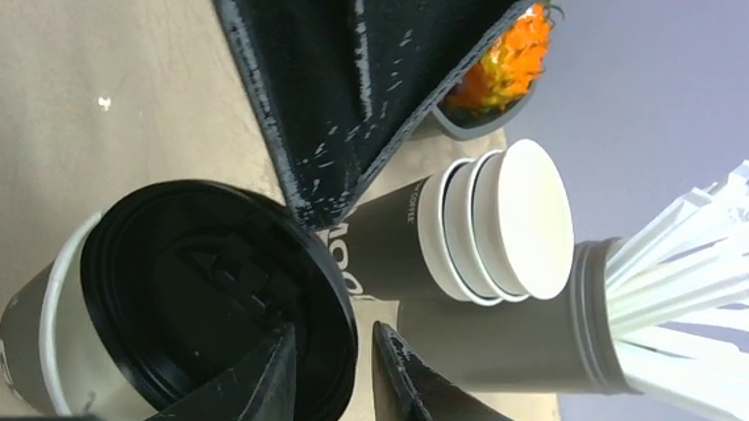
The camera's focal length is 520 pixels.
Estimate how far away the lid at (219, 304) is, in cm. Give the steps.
Real size ≈ 8.4 cm
Edges: (82, 269), (355, 339)
Size in the image = sqrt((355 - 82)^2 + (339 - 269)^2) = 282 px
Depth = focal length * real size / size in the image = 520 * 8.4 / 282 = 15.5 cm
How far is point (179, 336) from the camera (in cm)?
16.9
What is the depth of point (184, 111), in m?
0.298
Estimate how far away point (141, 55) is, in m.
0.282
